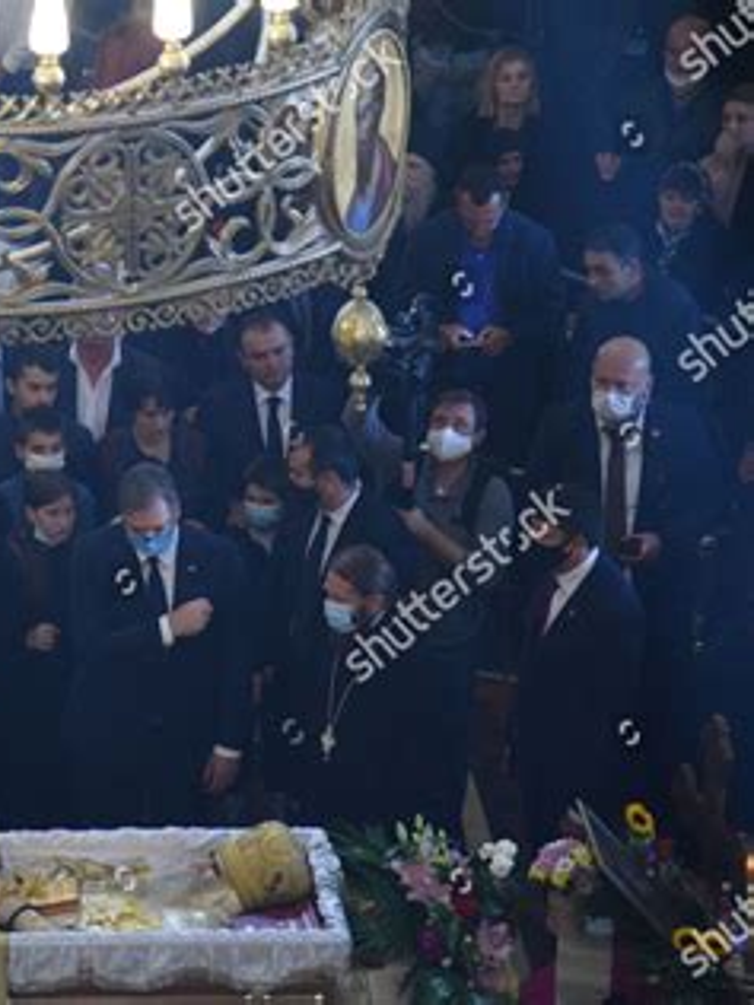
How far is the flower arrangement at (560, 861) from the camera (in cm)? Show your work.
Endpoints: (528, 870), (594, 869)
Real size ≈ 20.8 cm
Size in the image = √((594 - 528)² + (870 - 869)²) = 66 px
Focal length ≈ 2900 px
Distance = focal length · real size / size in the image = 2900 · 20.8 / 66 = 913.9 cm
